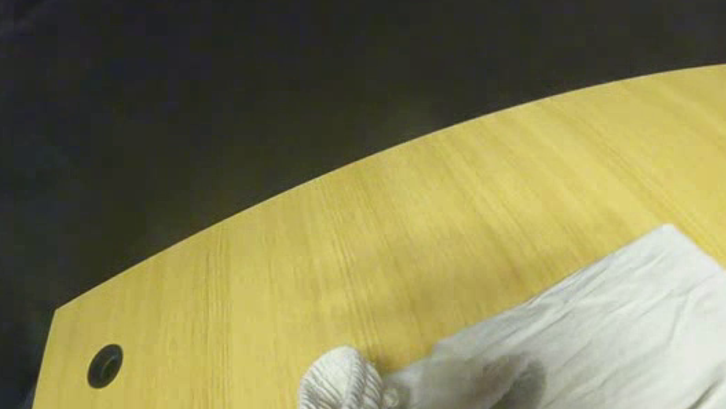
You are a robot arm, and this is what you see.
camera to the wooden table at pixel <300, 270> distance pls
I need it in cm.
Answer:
Looks like 36.7 cm.
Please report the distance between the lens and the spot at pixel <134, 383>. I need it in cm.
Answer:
The spot at pixel <134, 383> sits about 33.1 cm away.
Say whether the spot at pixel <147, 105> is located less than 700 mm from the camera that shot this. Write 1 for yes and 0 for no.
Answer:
1
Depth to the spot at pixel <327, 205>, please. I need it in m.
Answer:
About 0.422 m from the camera.
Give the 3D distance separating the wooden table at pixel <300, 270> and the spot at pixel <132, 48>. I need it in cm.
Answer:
Straight line: 25.8 cm.
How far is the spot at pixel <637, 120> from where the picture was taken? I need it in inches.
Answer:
It's about 15.1 in away.
